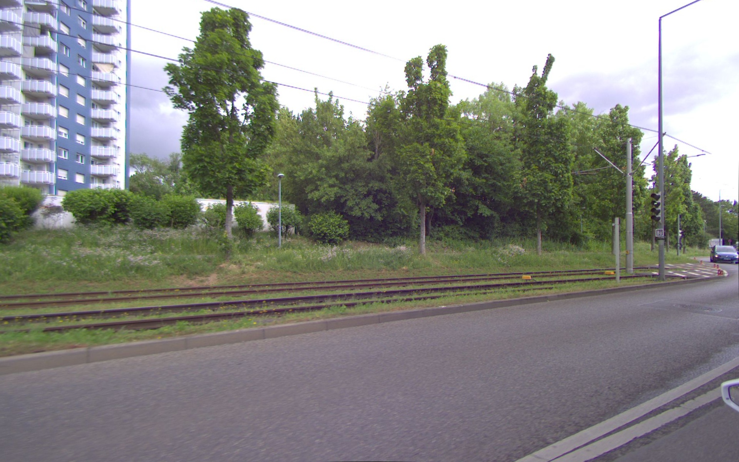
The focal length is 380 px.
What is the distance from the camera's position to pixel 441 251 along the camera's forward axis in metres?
21.0

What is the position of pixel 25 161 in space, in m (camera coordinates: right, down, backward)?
(-44.20, -8.86, -48.25)

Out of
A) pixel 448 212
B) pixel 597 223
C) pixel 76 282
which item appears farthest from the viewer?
pixel 597 223

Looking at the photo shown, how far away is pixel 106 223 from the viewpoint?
17264mm

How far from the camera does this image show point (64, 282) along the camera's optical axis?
1121 centimetres

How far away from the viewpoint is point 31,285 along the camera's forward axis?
10.7 metres

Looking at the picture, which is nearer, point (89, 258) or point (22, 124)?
point (89, 258)

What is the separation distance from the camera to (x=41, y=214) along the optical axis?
1565cm

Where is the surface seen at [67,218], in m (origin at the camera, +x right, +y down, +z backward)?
(-14.98, -0.74, -18.64)

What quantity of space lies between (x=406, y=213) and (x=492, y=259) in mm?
6292

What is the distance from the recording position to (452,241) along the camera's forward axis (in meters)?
27.3

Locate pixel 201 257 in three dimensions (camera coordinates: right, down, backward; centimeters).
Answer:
(-664, 89, -1478)

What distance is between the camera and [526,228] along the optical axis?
3293cm

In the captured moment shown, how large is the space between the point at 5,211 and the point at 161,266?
7218 mm

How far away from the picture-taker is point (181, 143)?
14.6m

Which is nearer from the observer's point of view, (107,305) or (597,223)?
(107,305)

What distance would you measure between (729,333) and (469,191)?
938 inches

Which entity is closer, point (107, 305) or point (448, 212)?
point (107, 305)

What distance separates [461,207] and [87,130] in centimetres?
5885

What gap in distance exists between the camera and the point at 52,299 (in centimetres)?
889

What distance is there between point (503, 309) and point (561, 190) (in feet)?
63.8

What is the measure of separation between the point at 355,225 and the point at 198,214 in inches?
361

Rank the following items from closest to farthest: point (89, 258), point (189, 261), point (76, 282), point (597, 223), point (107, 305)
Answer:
1. point (107, 305)
2. point (76, 282)
3. point (89, 258)
4. point (189, 261)
5. point (597, 223)
